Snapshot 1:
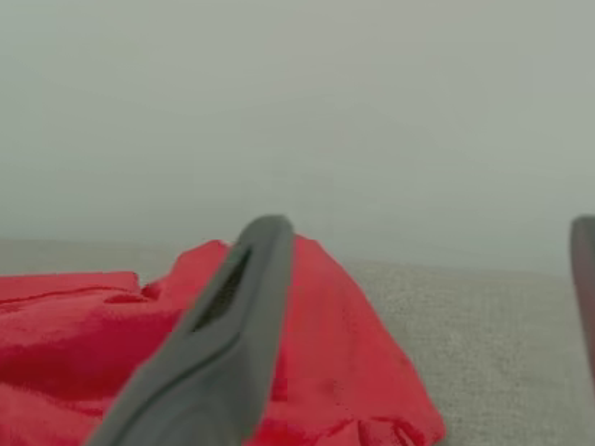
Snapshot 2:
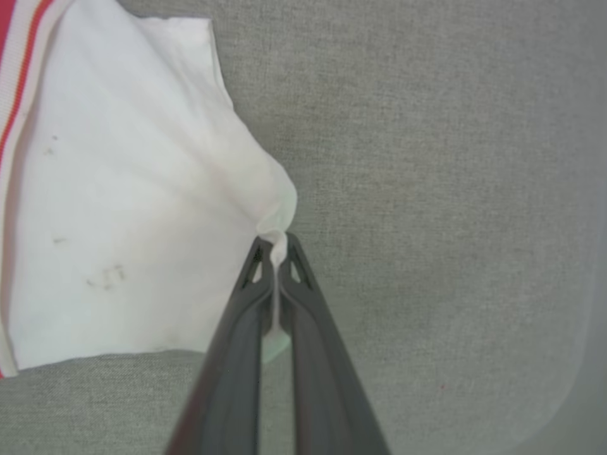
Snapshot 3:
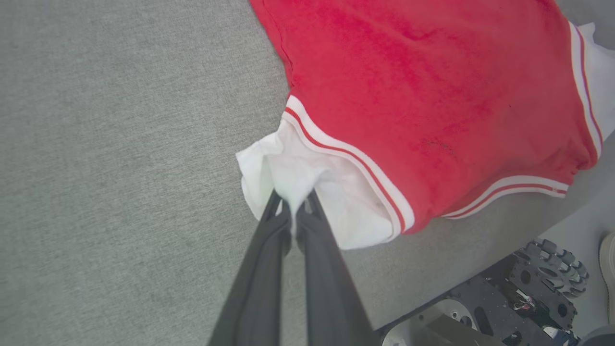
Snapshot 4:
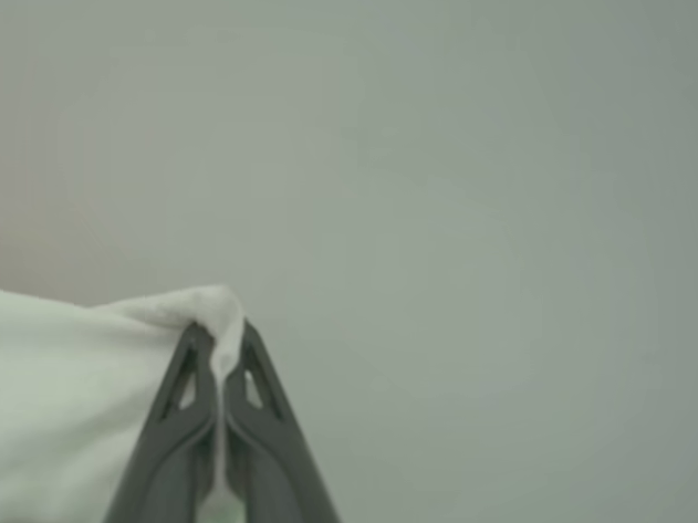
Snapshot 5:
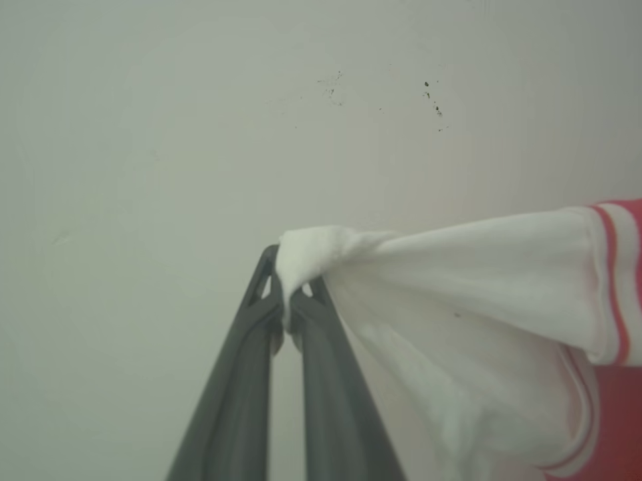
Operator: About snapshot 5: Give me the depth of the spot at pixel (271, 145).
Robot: approx. 327 millimetres
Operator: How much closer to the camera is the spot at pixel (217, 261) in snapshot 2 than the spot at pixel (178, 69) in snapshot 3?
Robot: 47 millimetres
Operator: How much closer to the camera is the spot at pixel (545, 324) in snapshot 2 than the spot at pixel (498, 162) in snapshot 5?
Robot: 128 millimetres
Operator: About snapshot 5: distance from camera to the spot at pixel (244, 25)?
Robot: approx. 331 millimetres
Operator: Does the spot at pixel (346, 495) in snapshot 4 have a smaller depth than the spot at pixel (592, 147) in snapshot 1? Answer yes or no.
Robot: yes
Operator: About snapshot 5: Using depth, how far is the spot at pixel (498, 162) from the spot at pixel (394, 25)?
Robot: approx. 185 millimetres
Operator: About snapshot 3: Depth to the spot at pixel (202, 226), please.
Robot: approx. 161 millimetres
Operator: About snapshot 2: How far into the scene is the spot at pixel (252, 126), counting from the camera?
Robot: approx. 137 millimetres
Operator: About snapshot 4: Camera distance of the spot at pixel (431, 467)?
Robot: approx. 358 millimetres
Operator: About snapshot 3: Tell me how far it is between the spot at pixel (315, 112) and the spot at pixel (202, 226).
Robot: approx. 113 millimetres
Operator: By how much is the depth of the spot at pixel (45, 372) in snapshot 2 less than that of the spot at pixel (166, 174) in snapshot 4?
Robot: 150 millimetres
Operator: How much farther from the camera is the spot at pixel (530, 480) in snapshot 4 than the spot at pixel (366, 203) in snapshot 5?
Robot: 52 millimetres
